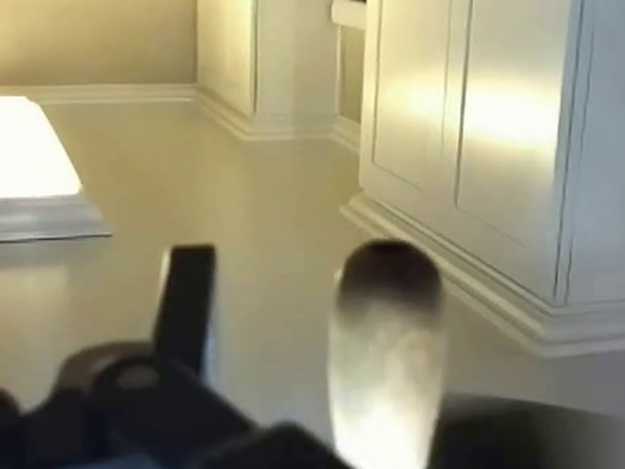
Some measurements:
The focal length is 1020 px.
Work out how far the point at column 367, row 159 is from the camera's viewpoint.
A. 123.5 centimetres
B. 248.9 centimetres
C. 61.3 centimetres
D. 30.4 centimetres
B
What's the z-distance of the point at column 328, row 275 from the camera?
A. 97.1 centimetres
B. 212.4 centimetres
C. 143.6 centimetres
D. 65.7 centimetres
B
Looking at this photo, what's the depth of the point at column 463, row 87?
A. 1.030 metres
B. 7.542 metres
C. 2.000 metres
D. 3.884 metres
C
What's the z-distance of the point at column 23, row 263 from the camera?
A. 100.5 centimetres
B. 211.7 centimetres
B
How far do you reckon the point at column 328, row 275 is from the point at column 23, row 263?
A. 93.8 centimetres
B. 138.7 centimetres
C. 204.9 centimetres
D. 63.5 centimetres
D
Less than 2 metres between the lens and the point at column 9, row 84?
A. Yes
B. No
B
